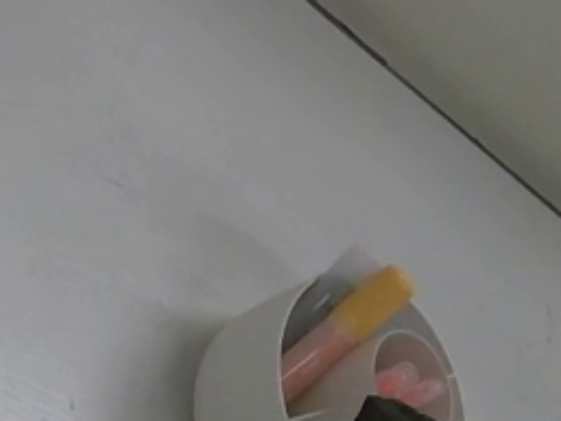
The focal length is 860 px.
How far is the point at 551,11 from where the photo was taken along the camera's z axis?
0.744m

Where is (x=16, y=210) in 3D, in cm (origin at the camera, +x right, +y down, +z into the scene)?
(-14.8, -0.1, 46.9)

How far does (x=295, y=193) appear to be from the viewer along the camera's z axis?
2.094 ft

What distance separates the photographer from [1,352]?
429mm

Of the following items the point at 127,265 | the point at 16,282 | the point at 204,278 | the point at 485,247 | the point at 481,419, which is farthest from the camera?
the point at 485,247

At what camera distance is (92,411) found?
0.453 m

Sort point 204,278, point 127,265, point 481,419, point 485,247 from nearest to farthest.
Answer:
1. point 127,265
2. point 204,278
3. point 481,419
4. point 485,247

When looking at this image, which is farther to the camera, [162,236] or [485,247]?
[485,247]

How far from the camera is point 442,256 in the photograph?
0.732 metres

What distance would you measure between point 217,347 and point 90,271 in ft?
0.282

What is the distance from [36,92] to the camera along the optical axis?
51.2cm

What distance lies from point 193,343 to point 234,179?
0.132 m

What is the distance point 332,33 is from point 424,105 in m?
0.113

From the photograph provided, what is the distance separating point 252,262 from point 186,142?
9.2cm

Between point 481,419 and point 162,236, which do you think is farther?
point 481,419

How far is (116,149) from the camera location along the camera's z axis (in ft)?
1.762

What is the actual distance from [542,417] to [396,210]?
21.7cm

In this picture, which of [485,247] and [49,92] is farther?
[485,247]

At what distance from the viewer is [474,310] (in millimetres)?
735

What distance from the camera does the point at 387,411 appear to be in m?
0.141

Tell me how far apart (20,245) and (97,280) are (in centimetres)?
5.1

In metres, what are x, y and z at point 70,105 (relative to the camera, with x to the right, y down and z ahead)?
(-0.130, -0.065, 0.526)

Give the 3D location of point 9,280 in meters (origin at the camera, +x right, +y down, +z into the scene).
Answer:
(-0.147, 0.037, 0.449)
